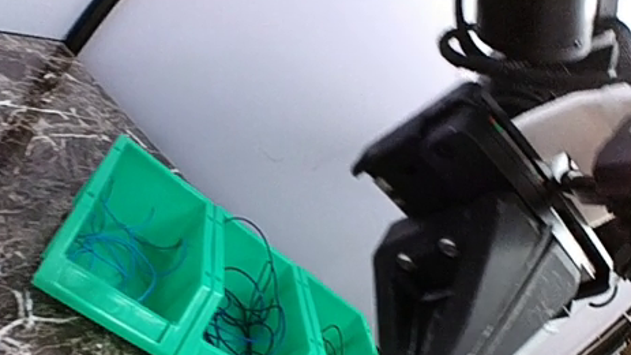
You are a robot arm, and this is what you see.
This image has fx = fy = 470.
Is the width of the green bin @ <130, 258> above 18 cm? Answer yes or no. No.
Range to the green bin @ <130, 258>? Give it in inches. Roughly 17.0 in from the viewpoint.
